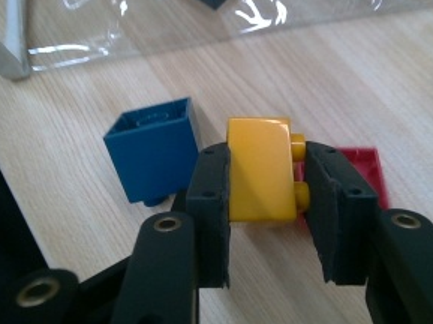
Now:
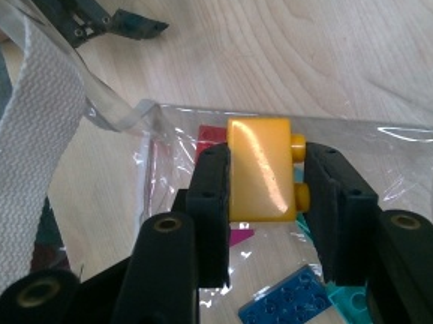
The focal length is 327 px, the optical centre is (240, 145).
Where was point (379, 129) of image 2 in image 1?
out of view
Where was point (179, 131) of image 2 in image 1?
out of view
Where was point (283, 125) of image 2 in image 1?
moved
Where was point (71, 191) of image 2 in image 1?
out of view
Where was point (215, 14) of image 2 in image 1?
out of view
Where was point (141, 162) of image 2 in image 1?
out of view
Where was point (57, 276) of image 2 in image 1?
on the gripper
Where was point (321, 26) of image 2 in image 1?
out of view
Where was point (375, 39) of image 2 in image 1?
out of view
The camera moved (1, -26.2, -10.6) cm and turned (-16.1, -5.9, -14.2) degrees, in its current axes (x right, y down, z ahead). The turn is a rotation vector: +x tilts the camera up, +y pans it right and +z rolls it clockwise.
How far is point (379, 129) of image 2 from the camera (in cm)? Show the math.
In image 1: out of view, so can't triangulate
Estimated depth: about 24.8 cm
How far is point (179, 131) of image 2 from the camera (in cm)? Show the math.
In image 1: out of view, so can't triangulate
Estimated depth: about 26.4 cm
